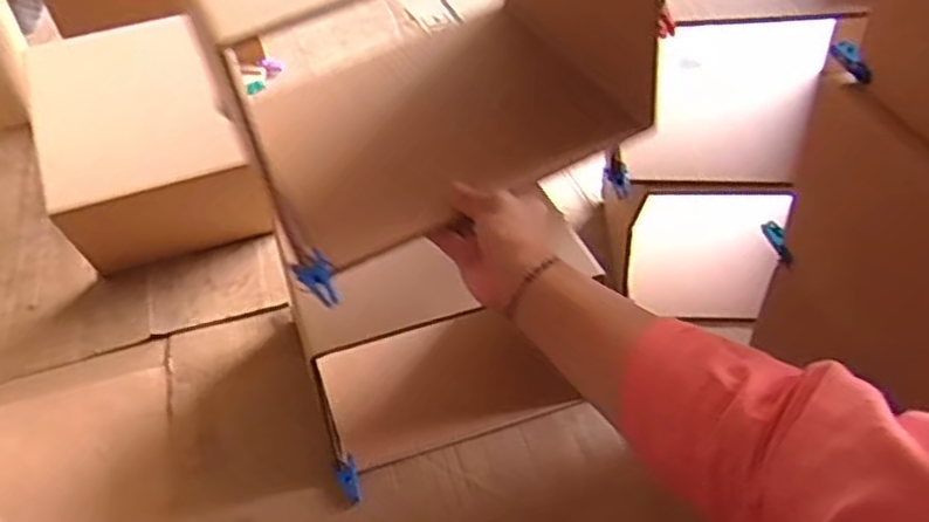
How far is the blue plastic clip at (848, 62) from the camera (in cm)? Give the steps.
Opposite edges: (833, 43), (870, 82)
Actual size ≈ 4.4 cm
Size in pixels = √((870 − 833)² + (82 − 43)²) = 54 px
Focal length ≈ 770 px
Distance from the camera = focal length × actual size ÷ size in pixels = 770 × 4.4 ÷ 54 = 62.7 cm
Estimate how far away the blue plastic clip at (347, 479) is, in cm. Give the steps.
Opposite edges: (342, 458), (355, 504)
Actual size ≈ 4.7 cm
Size in pixels = √((355 − 342)² + (504 − 458)²) = 48 px
Distance from the camera = focal length × actual size ÷ size in pixels = 770 × 4.7 ÷ 48 = 75.4 cm
